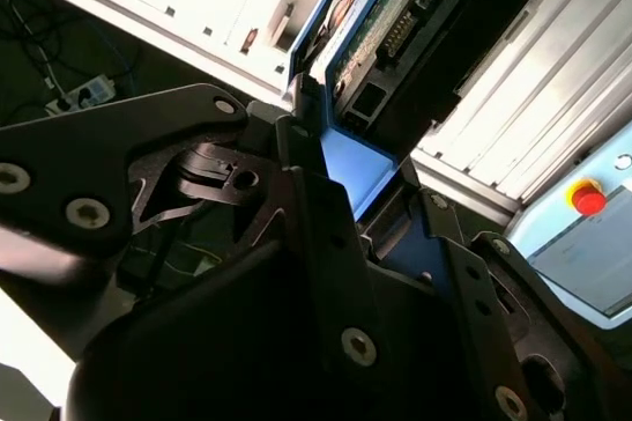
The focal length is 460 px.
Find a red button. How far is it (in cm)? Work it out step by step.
Location: (588, 199)
Edges: (577, 189), (600, 212)
Span in the image = √((600 - 577)² + (212 - 189)²) = 33 px
True span ≈ 3.3 cm
Depth = focal length × true span / span in the image = 460 × 3.3 / 33 = 46.0 cm
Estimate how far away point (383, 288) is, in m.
0.089
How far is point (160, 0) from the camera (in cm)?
43.9
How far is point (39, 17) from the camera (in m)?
1.296
